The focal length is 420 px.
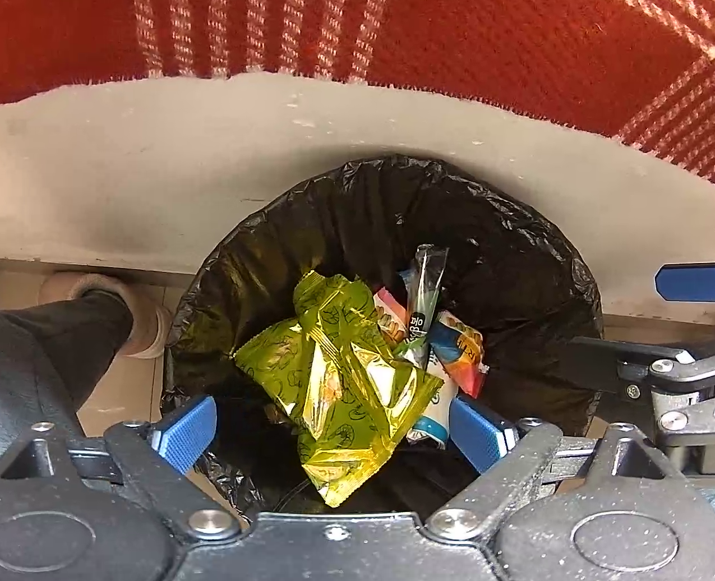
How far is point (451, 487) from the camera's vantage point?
0.33 m

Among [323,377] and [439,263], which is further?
[439,263]

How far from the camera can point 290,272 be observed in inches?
12.33

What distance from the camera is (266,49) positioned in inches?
5.22

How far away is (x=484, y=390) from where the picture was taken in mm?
393

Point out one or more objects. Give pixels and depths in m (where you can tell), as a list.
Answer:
- red plaid blanket (338,7): 0.115 m
- clear wrapper (425,287)
- black-lined bin (524,259): 0.310 m
- yellow wrapper (338,377): 0.302 m
- orange packet (462,349): 0.367 m

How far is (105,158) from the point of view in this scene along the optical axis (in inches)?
11.45

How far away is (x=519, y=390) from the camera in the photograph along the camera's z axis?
363 mm

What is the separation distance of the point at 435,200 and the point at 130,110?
0.23 m

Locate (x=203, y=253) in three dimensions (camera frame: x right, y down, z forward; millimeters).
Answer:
(-195, -48, 504)

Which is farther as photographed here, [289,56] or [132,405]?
[132,405]

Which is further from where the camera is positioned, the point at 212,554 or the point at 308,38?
the point at 308,38

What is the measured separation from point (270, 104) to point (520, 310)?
0.26m

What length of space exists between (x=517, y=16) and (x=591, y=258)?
0.39 m

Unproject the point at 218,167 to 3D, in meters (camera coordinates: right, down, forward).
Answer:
(-0.110, -0.099, 0.312)

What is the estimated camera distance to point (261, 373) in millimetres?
302

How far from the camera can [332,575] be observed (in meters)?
0.05

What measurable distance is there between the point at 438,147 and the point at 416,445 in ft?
0.84
